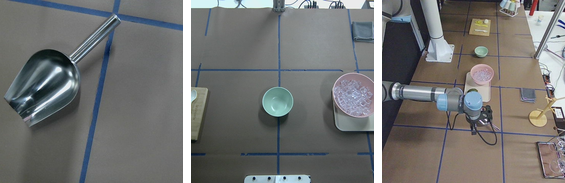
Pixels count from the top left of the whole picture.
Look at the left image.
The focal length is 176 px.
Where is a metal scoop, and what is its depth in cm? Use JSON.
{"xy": [45, 87], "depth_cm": 30.0}
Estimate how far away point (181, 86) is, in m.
0.315
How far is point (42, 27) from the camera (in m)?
0.321
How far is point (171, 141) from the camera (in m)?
0.319
